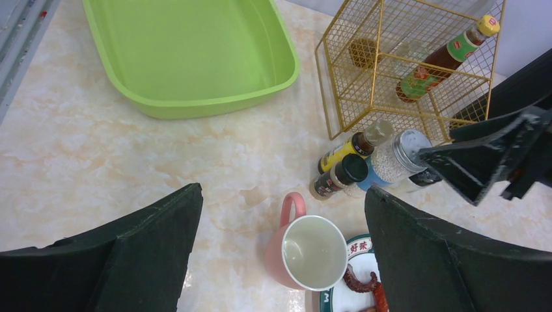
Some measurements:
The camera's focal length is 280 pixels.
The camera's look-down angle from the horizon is 60 deg.
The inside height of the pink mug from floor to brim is 9.9 cm.
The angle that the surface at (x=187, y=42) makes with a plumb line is 89 deg.
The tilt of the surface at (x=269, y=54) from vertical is 18 deg.
